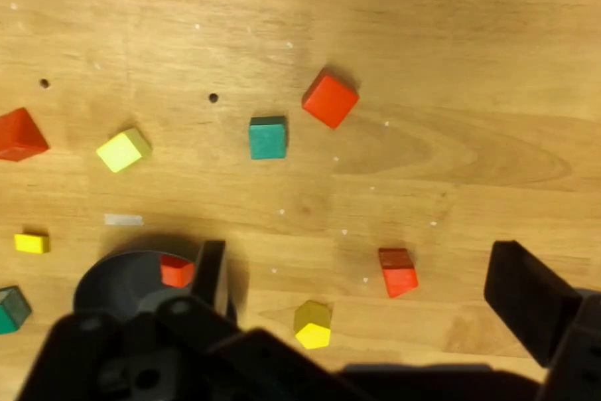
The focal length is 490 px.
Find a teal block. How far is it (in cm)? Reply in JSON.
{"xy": [268, 132], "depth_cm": 44.2}
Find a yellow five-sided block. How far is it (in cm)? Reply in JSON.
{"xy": [127, 149], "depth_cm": 45.4}
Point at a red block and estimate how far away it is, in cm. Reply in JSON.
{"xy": [14, 142], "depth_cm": 44.5}
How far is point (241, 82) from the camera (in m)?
0.451
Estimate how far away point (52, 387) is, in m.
0.087
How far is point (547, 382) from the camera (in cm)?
8.2
